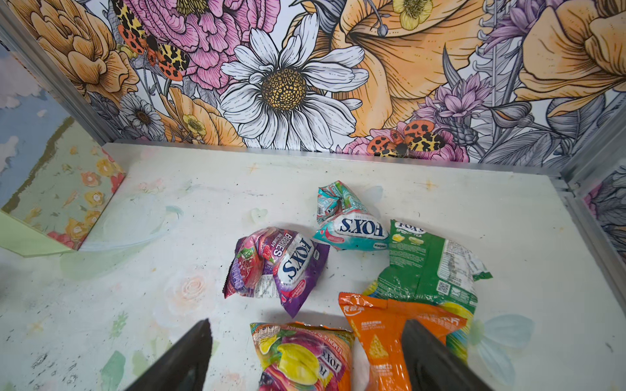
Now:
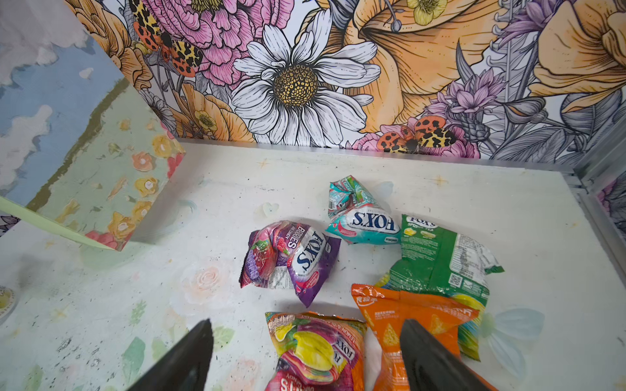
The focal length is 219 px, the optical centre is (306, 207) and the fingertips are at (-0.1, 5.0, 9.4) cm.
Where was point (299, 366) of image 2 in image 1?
[282, 380]
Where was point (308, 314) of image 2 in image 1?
[295, 325]
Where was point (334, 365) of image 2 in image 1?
[320, 378]
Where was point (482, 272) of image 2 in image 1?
[470, 278]
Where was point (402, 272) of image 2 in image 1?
[390, 279]
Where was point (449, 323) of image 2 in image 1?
[436, 333]
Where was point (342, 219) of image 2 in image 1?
[329, 225]
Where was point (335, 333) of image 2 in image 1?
[321, 344]
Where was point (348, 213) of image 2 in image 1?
[335, 220]
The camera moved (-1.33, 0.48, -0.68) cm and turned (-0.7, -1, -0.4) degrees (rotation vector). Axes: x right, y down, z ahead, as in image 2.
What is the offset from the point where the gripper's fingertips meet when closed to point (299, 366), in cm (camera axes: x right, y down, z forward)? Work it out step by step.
Same point in image 1: (282, 380)
Lens distortion: small
With the camera's turn undone = (282, 380) rotated by (0.7, 1, 0.4) degrees = (285, 375)
Shift in x = 285 - 299 = -14 px
Pixels from centre = 285 - 306 = -21 px
Depth = (focal length * move right - pixels from centre * move ahead) / shift = (219 * (-1.33) - (-21) * (-0.68)) / (-14) = (-291.27 - 14.28) / (-14) = -305.55 / (-14) = 21.8 cm
Right of the camera ≈ -0.7 cm
Down from the camera ≈ 14.8 cm
Offset = (right, down, depth) - fingertips = (-0.7, 14.8, 21.8) - (-0.1, 5.0, 9.4) = (-0.6, 9.8, 12.4) cm
Is that point where the fingertips would close? no
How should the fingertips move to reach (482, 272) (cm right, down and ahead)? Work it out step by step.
Same point in image 1: (470, 278)
Lens distortion: small
With the camera's turn undone = (470, 278) rotated by (0.7, 1, 0.4) degrees = (475, 277)
Shift in x = 475 - 482 = -7 px, too small to triangulate
Depth by eye ≈ 25.7 cm
Right of the camera ≈ 20.7 cm
Down from the camera ≈ 7.1 cm
Offset = (right, down, depth) - fingertips = (20.7, 7.1, 25.7) - (-0.1, 5.0, 9.4) = (20.8, 2.1, 16.3) cm
Is that point where the fingertips would close? no
